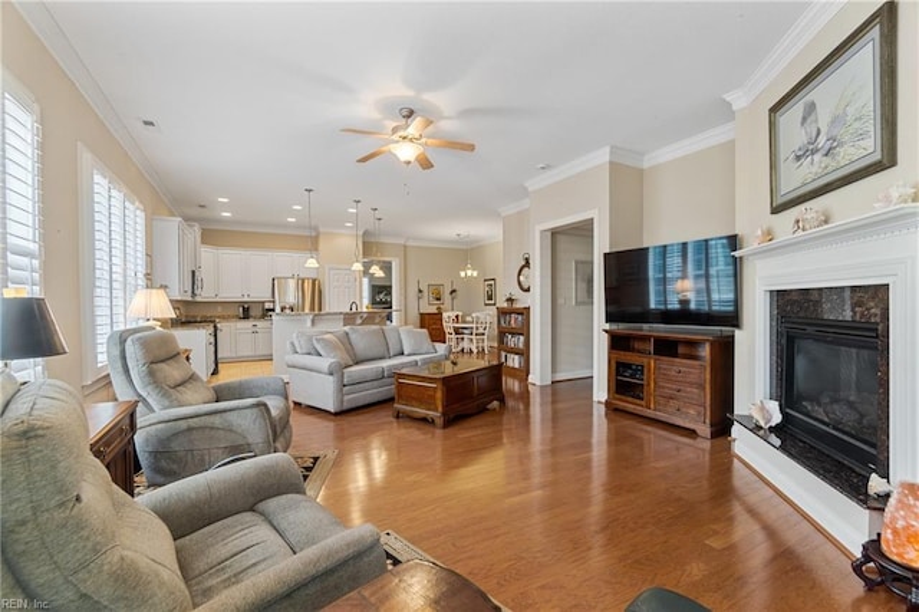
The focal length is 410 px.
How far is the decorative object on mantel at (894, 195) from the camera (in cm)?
188.1
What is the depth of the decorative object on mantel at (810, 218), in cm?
256.8
